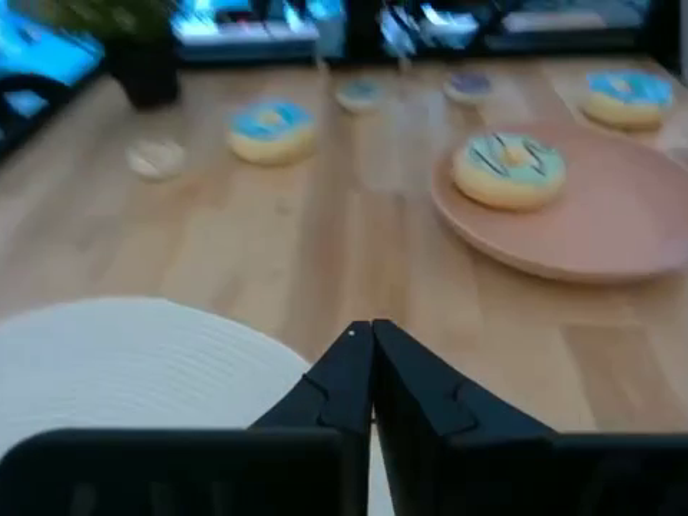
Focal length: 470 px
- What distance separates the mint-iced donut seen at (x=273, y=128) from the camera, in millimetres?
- 435mm
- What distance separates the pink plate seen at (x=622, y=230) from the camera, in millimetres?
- 326mm
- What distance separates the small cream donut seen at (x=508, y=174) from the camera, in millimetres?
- 329mm
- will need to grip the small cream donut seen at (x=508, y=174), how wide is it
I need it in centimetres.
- 8.1cm
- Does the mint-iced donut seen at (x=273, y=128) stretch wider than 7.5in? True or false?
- false
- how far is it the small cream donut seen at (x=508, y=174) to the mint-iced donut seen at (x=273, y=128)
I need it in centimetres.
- 21.8cm
